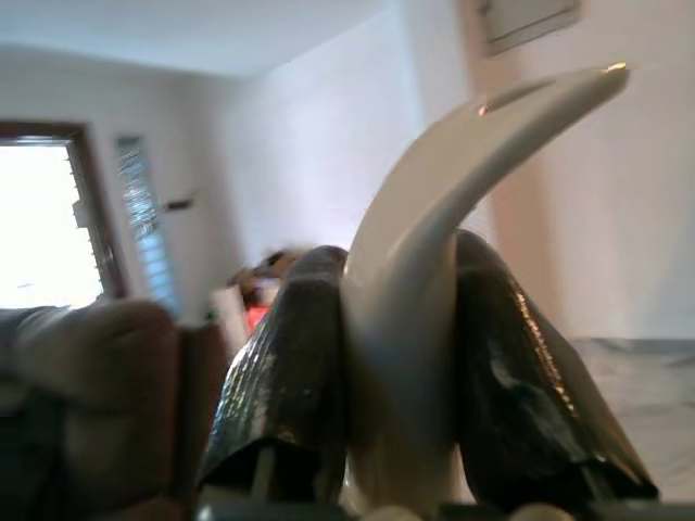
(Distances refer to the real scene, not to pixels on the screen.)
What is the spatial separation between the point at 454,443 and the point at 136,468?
38.66 inches

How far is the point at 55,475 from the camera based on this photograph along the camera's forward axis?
2.780ft

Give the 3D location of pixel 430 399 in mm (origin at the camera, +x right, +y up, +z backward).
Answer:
(13, -22, -68)

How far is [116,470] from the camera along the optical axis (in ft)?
2.794

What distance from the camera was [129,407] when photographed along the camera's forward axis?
874 mm

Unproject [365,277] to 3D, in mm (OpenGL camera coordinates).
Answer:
(3, -3, -67)

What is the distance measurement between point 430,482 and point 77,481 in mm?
1036

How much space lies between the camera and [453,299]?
0.065m

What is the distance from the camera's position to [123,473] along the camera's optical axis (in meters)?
0.853

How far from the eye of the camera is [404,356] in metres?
0.066

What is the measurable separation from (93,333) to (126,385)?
13.8 cm

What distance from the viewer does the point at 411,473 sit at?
0.230 ft

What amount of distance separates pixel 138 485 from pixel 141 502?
34 millimetres

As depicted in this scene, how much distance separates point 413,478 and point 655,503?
55 millimetres

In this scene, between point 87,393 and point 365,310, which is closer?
point 365,310

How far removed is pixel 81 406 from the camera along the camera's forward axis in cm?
91.0

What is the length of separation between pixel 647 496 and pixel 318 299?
6.0 cm

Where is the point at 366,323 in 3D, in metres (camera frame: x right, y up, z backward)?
(0.003, -0.010, -0.067)

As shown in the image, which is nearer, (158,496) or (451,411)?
(451,411)

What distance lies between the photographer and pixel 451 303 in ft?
0.211
